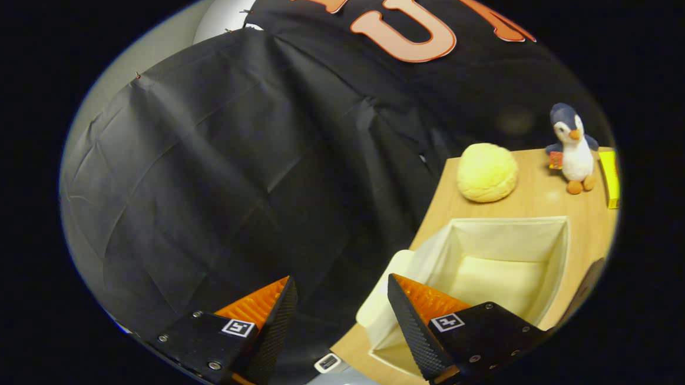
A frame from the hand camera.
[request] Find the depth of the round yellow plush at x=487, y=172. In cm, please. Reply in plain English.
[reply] The z-distance from the camera to the round yellow plush at x=487, y=172 is 36.1 cm.
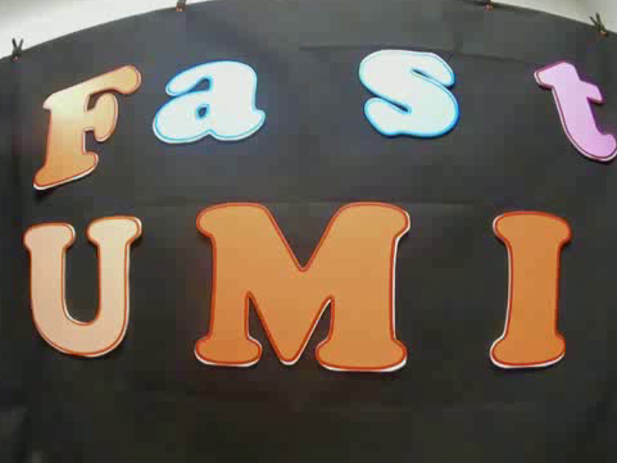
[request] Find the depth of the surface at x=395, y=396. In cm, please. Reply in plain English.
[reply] The z-distance from the camera to the surface at x=395, y=396 is 66.8 cm.
